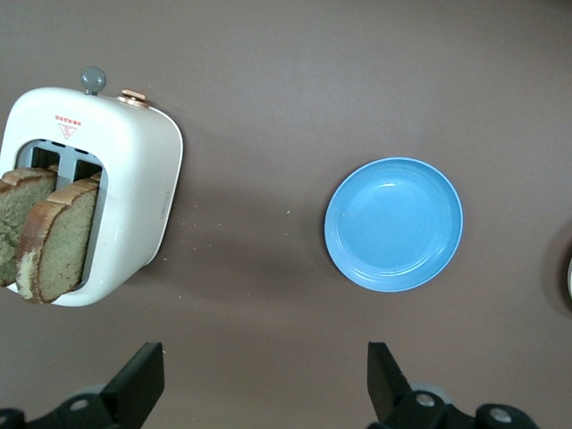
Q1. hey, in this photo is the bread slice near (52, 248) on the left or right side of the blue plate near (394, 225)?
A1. left

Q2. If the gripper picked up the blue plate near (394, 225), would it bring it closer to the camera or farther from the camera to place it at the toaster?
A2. closer

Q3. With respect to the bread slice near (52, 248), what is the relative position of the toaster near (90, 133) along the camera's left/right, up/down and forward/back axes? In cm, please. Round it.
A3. 1 centimetre to the right / 11 centimetres up / 3 centimetres forward

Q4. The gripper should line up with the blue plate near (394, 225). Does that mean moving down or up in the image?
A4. up

